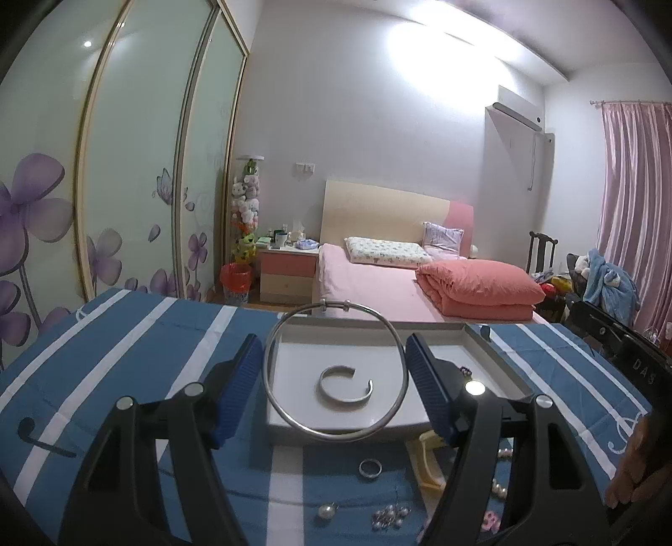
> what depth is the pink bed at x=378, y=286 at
151.5 cm
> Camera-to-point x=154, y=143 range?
93.0 cm
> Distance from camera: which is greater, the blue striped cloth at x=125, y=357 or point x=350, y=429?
The blue striped cloth at x=125, y=357
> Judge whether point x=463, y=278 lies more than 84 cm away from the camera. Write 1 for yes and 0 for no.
1
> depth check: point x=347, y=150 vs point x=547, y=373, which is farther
Point x=347, y=150
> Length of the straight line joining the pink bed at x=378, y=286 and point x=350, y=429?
133.9 cm
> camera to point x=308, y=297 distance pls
210.3 cm
